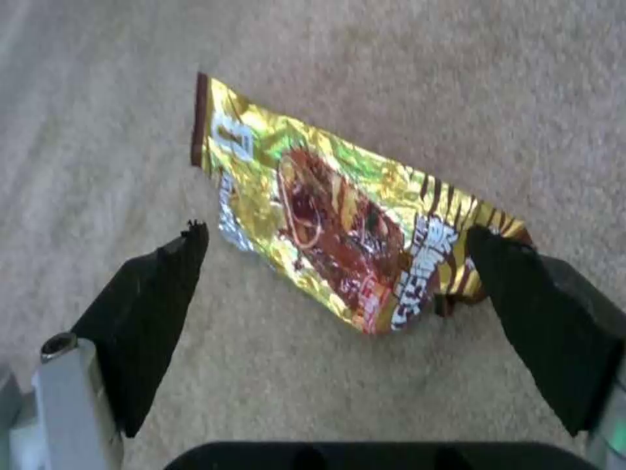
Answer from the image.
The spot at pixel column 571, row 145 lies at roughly 158mm from the camera.
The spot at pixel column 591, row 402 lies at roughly 73mm from the camera.
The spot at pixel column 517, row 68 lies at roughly 173mm from the camera.
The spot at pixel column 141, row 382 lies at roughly 80mm from the camera.
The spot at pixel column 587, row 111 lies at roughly 158mm from the camera.
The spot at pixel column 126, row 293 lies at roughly 82mm from the camera.
